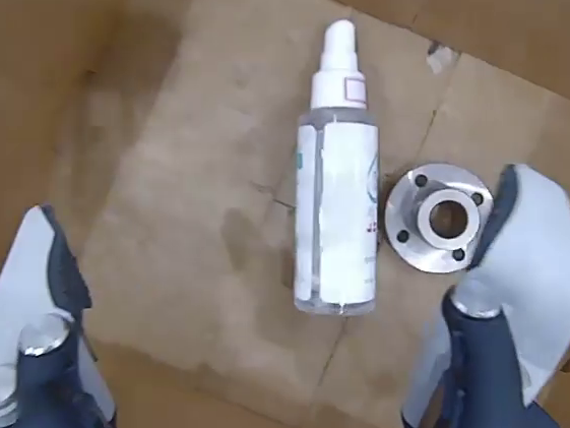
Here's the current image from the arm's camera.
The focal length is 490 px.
* **the plastic bottle at pixel x=337, y=170 aperture needed:** 4 cm
